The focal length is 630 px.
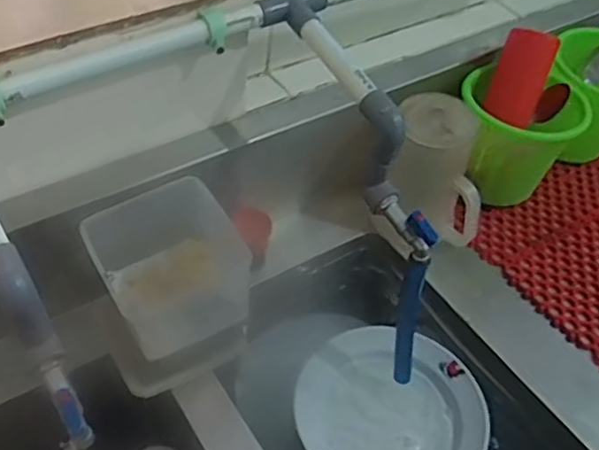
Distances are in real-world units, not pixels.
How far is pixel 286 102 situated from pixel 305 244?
7.84 inches

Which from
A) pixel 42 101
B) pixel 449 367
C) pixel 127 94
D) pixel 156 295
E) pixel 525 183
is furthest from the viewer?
pixel 525 183

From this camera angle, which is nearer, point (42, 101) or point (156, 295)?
point (42, 101)

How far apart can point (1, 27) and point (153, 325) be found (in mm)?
319

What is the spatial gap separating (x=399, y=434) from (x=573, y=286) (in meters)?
0.298

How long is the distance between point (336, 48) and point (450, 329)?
377 mm

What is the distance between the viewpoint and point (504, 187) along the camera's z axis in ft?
2.830

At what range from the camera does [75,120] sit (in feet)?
1.895

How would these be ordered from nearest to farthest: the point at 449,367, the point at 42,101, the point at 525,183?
1. the point at 42,101
2. the point at 449,367
3. the point at 525,183

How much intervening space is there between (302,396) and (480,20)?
56.5 cm

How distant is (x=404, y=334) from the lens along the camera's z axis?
710mm

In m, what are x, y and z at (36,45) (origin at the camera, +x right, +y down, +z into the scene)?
(-0.221, -0.150, 0.518)

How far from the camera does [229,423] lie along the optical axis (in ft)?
2.100

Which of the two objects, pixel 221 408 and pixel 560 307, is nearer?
pixel 221 408

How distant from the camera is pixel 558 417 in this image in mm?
698

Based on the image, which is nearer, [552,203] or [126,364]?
[126,364]

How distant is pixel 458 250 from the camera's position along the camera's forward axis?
2.648 ft

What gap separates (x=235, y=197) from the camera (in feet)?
2.742

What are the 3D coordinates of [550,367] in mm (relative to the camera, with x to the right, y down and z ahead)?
(281, 161, 729)

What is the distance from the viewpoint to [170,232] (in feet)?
2.260

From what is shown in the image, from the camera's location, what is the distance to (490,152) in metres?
0.815

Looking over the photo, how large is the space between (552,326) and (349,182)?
0.295 meters

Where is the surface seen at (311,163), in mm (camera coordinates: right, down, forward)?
(13, -73, 763)
